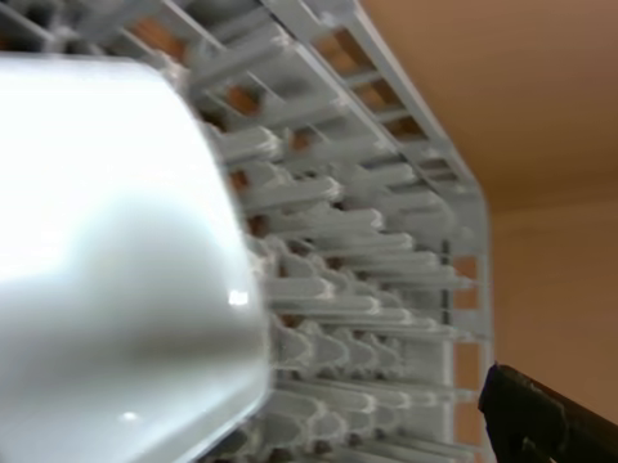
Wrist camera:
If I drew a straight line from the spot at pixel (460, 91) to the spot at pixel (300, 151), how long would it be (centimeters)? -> 13.2
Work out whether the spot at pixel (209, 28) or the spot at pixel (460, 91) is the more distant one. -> spot at pixel (460, 91)
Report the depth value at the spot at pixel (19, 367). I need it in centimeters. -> 6.2
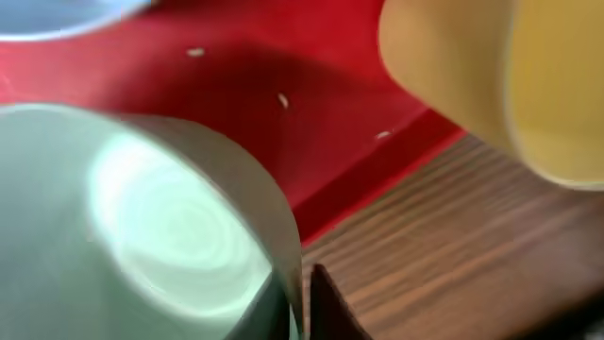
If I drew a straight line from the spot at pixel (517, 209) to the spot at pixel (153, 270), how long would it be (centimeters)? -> 21.7
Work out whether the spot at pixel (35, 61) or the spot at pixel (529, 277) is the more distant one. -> spot at pixel (529, 277)
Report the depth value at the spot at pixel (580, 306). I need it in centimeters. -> 24.2
